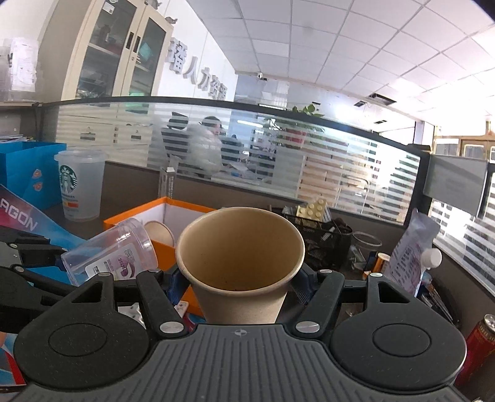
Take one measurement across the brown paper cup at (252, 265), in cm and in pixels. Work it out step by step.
Real size ≈ 5.7 cm
Opposite edges: (178, 265), (301, 265)
Apparent size = 301 − 178 = 123 px
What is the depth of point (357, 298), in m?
0.080
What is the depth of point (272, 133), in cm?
55.3
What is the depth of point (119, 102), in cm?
61.4
